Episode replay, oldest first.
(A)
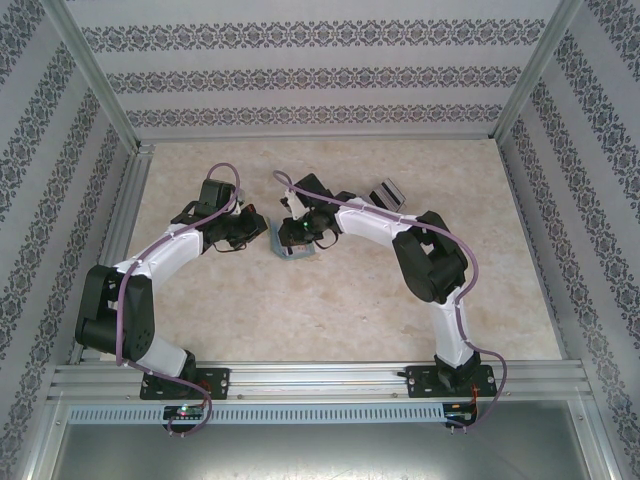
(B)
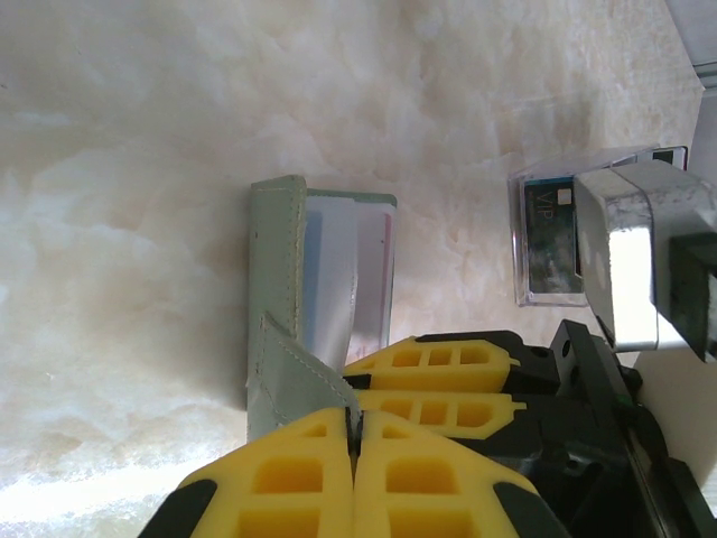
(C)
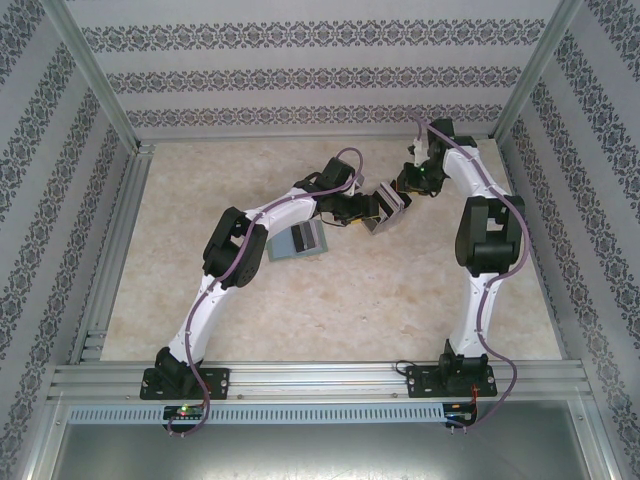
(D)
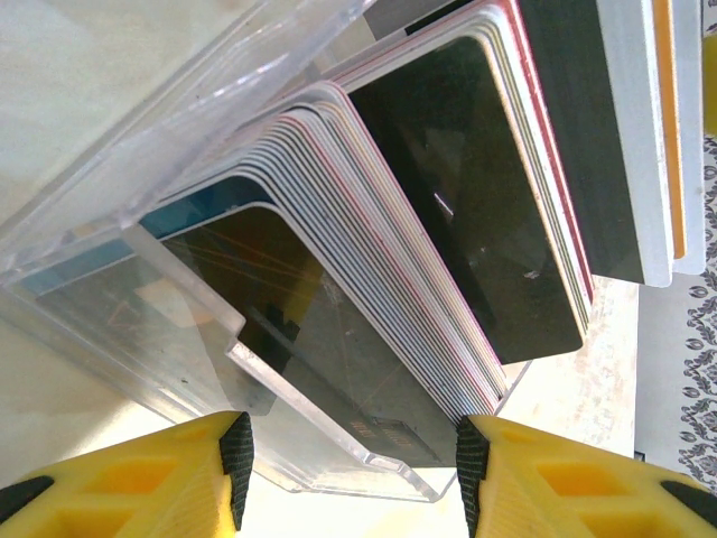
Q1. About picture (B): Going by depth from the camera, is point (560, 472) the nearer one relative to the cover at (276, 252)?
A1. yes

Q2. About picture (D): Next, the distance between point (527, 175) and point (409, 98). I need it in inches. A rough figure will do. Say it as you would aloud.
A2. one inch

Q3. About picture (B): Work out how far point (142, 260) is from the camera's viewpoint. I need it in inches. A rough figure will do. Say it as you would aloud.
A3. six inches

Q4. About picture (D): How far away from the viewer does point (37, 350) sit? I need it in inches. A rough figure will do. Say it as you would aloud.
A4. three inches

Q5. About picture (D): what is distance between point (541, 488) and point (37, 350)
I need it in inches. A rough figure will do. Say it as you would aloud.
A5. four inches

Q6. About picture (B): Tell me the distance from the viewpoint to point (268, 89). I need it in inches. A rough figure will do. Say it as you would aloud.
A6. seven inches

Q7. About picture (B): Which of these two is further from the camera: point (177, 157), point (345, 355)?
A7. point (345, 355)

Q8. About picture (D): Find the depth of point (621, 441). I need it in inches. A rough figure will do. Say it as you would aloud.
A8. eighteen inches

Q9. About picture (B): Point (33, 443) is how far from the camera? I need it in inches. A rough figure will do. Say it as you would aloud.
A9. six inches

